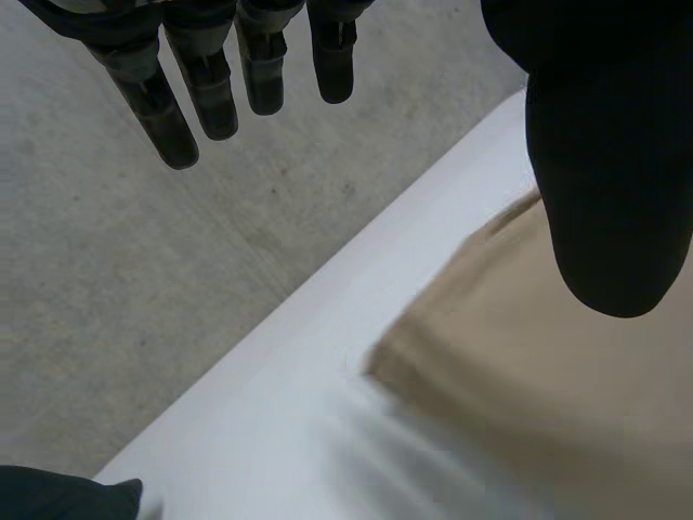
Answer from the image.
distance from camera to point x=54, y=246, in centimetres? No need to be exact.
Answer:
The depth is 59 cm.
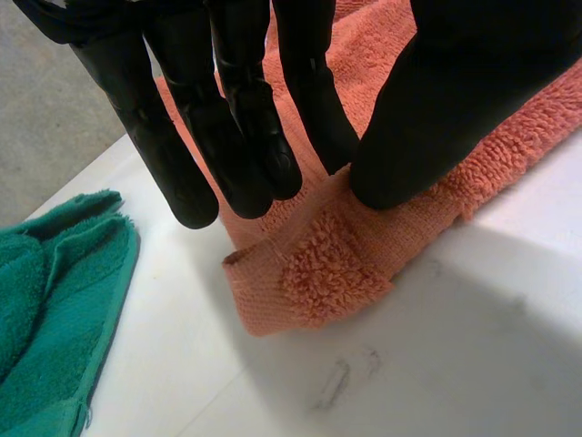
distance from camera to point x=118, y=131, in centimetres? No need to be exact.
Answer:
The depth is 56 cm.
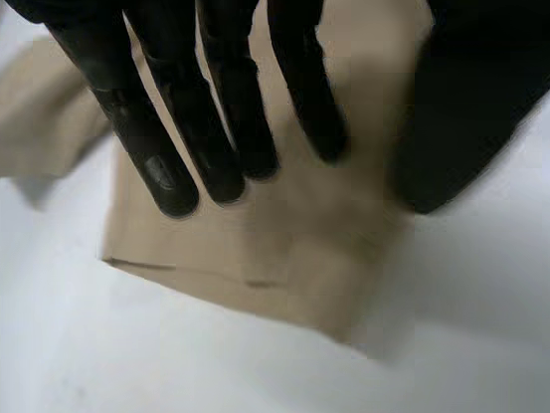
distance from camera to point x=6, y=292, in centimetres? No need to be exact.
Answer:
The depth is 39 cm.
